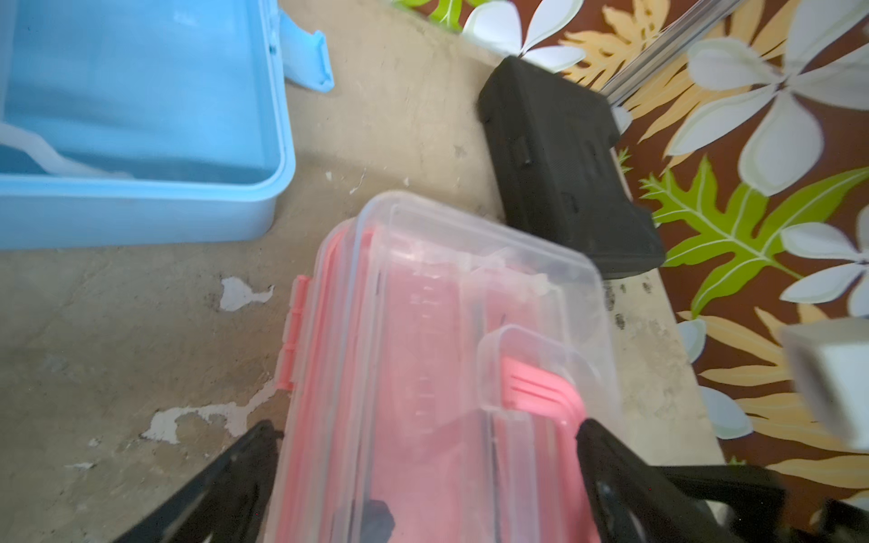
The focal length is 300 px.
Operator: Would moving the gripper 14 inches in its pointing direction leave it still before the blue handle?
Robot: Nope
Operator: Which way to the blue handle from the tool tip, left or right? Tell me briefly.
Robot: Going by the photo, left.
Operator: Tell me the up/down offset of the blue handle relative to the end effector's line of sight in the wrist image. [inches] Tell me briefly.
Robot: 4.5 inches up in the wrist view.
